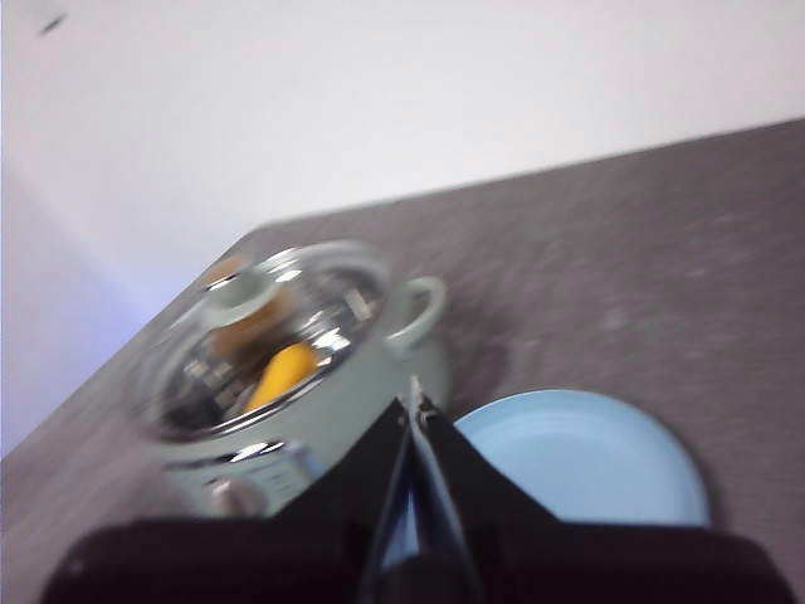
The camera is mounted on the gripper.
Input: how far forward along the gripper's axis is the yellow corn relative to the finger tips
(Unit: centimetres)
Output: around 32.4 centimeters
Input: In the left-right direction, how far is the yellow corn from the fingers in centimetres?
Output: left by 11.2 centimeters
